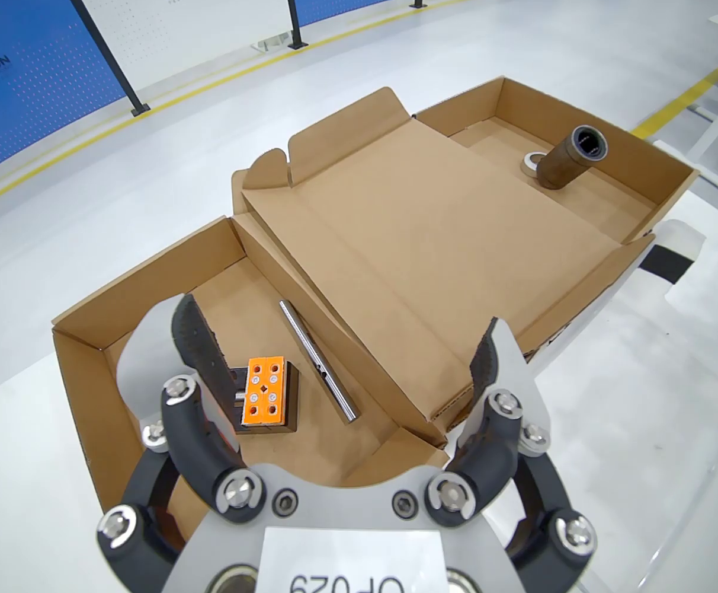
further back: the spot at pixel (593, 46) or the orange block seen at (264, 392)	The spot at pixel (593, 46).
the metal rod seen at (320, 362) camera range	28.1 cm.
the dark tube seen at (572, 155) distance from lens	36.1 cm.
the spot at pixel (333, 25) depth estimate	276.3 cm.
extra depth of the spot at pixel (54, 387) over the spot at pixel (107, 429)	5.8 cm.
nearest pick (the spot at pixel (194, 143), the spot at pixel (56, 547))	The spot at pixel (56, 547).
